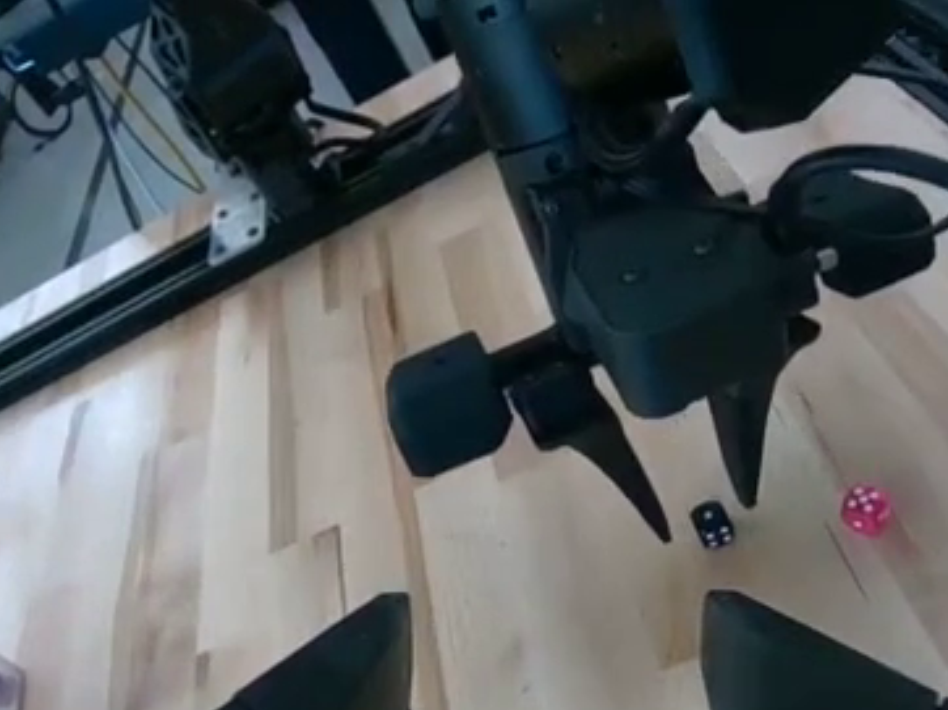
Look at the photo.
Relative to the end effector, the black die falls on the right.
The approach depth from the fingertips to the black die is about 21.2 cm.
